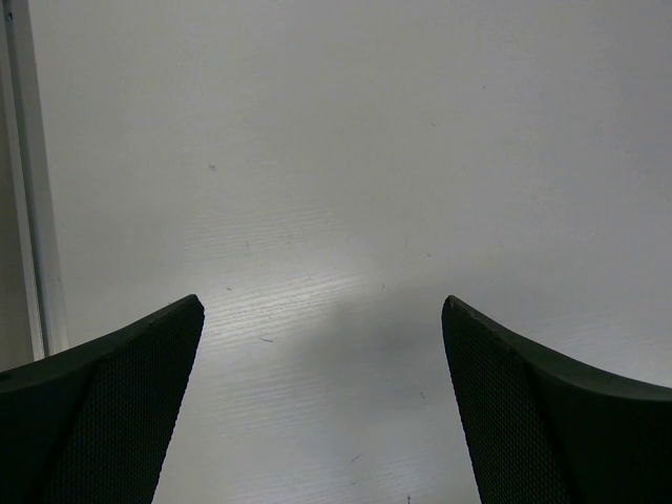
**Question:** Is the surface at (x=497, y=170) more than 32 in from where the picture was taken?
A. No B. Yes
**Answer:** A. No

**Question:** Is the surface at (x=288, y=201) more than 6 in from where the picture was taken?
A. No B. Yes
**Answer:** B. Yes

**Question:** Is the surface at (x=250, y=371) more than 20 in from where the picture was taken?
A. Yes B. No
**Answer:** B. No

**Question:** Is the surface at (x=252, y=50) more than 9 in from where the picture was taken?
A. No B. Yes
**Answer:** B. Yes

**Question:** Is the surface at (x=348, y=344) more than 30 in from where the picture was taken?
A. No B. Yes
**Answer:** A. No

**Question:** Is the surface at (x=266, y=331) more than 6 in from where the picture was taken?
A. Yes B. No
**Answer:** A. Yes

